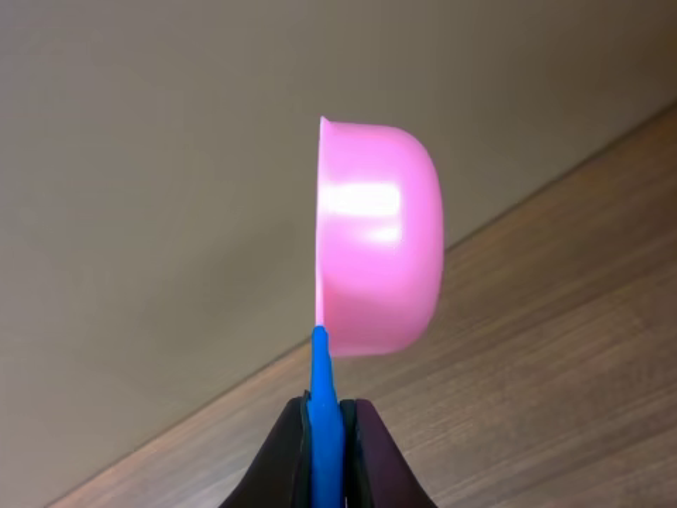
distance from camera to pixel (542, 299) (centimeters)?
approx. 45.0 centimeters

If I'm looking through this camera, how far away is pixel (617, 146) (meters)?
approx. 0.490 meters

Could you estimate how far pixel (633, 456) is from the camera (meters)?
approx. 0.357 meters

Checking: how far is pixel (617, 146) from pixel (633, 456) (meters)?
approx. 0.312 meters

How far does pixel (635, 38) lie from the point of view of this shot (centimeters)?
approx. 40.0 centimeters

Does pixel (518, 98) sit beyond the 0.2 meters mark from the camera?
yes

